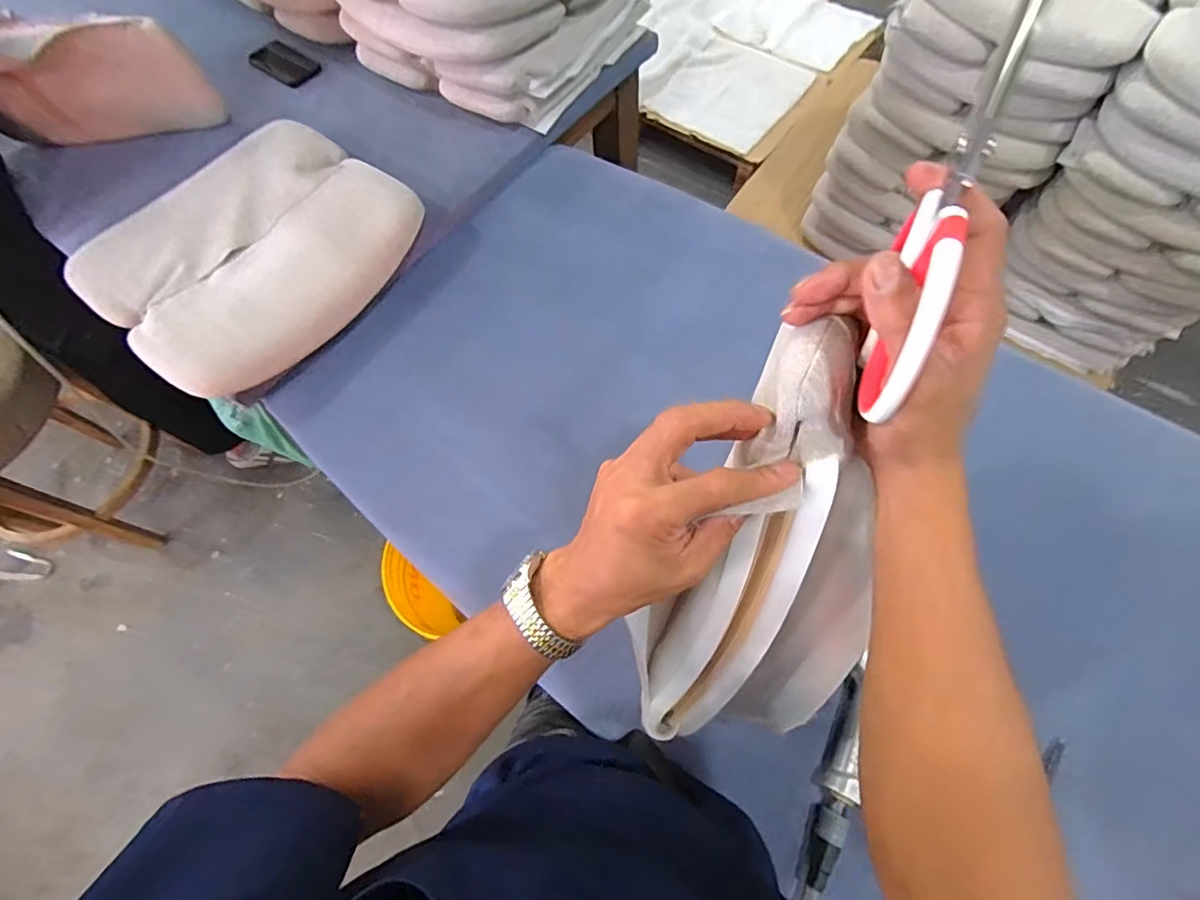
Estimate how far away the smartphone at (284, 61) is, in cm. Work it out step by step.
Opposite edges: (257, 48), (311, 79)
Actual size parallel to the image plane: about 12.9 cm
Apparent size = sqrt((311 - 257)^2 + (79 - 48)^2) = 62 px
Focal length: about 540 px
Distance = focal length * actual size / apparent size = 540 * 12.9 / 62 = 112.4 cm
